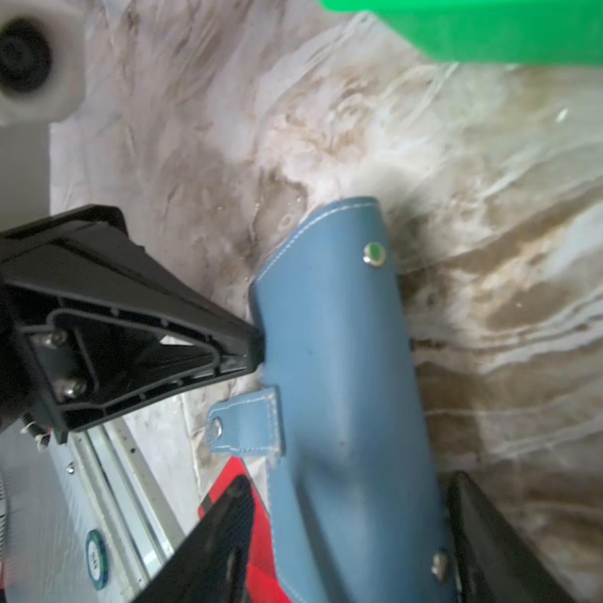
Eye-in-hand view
Input: how far is the blue cover located at (x=360, y=532) away from the gripper tips
Tell me briefly.
Output: Around 0.6 inches, I'd say.
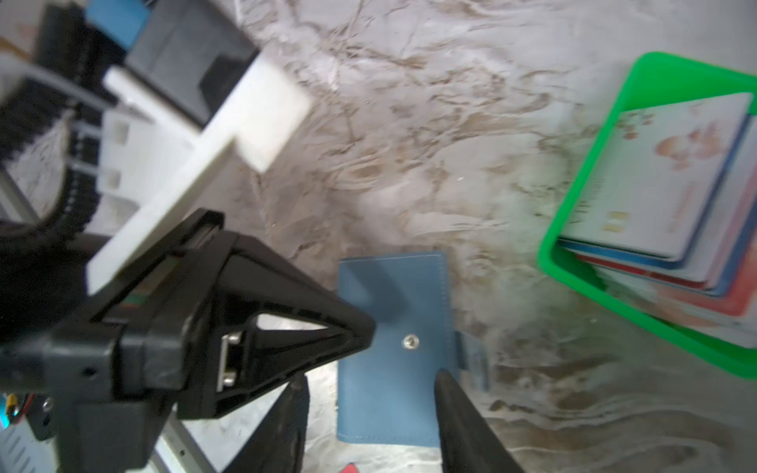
Input: how far is the blue cover located at (x=398, y=286) away from the gripper tips
Tell me briefly.
Output: Around 3.2 inches, I'd say.
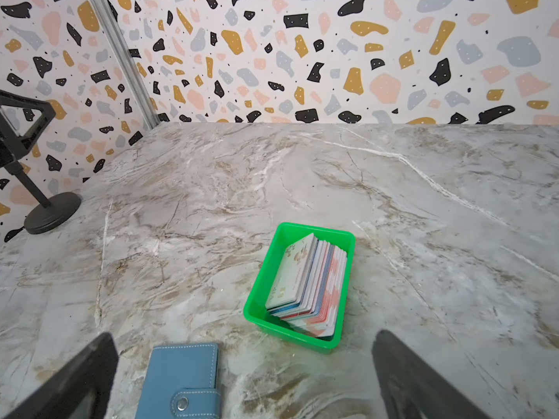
Input: how far is the green tray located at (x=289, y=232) away from the gripper tips
Tell me briefly.
Output: Around 10.2 inches, I'd say.
